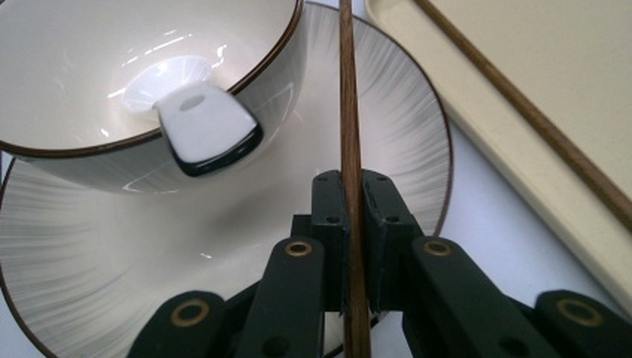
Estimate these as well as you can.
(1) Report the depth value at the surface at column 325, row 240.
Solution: 7.5 cm.
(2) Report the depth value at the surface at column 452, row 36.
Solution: 18.2 cm.
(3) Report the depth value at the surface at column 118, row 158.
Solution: 8.4 cm.
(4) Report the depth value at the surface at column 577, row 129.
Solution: 14.9 cm.
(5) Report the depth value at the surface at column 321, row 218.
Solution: 7.7 cm.
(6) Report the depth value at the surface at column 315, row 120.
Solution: 16.1 cm.
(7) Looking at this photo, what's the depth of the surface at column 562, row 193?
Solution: 13.6 cm.
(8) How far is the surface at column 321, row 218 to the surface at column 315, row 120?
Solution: 9.3 cm.
